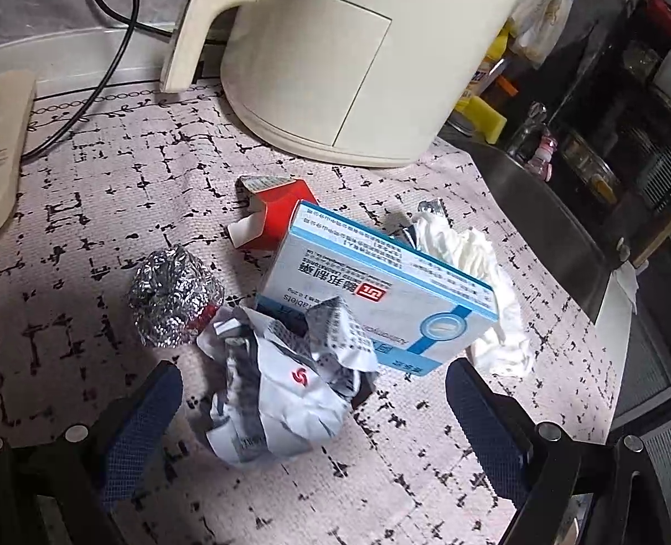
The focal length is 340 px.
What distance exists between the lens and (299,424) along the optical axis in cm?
10.4

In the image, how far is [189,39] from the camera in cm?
19.9

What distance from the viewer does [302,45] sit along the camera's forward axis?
0.194 m

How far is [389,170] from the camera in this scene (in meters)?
0.318

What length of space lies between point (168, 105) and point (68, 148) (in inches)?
4.11

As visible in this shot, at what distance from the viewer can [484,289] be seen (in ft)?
0.507

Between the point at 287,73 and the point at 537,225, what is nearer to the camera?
the point at 287,73

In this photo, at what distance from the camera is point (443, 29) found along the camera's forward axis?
0.619 feet

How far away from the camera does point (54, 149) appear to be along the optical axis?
176mm

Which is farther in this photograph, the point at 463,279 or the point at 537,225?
the point at 537,225

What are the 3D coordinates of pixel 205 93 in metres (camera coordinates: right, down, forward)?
(-0.125, -0.176, 0.284)

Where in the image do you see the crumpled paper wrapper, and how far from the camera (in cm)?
(282,395), 10.2 cm

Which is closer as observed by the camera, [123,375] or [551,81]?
[123,375]

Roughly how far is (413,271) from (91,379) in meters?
0.149

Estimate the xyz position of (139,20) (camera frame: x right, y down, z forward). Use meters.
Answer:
(-0.204, -0.271, 0.243)

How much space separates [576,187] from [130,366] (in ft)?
2.453

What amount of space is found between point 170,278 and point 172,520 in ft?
0.329

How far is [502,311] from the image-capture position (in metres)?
0.258
